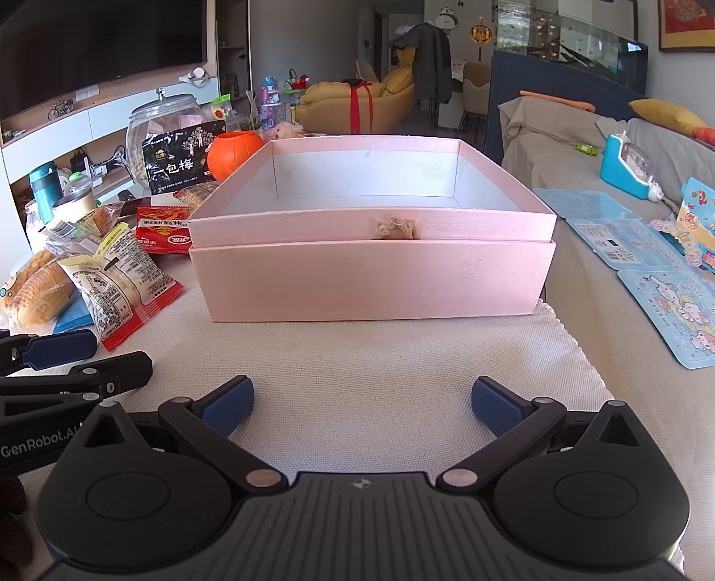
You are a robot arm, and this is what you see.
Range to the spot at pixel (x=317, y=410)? 143 millimetres
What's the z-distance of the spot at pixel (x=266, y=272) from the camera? 167 millimetres
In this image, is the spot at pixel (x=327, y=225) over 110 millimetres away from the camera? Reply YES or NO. YES
